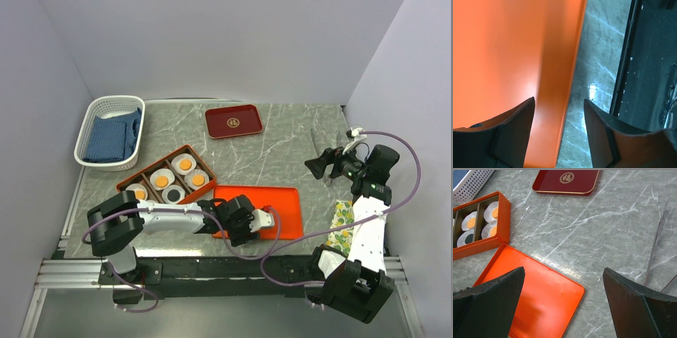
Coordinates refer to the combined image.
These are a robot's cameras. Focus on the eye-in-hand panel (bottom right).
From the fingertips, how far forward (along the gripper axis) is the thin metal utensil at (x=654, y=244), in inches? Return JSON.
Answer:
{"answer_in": 6.2}
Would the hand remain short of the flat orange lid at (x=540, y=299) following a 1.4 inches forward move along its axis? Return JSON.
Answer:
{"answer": true}
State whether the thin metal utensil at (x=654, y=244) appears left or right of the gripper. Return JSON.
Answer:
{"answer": "right"}
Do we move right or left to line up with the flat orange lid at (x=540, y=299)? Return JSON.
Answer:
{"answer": "left"}
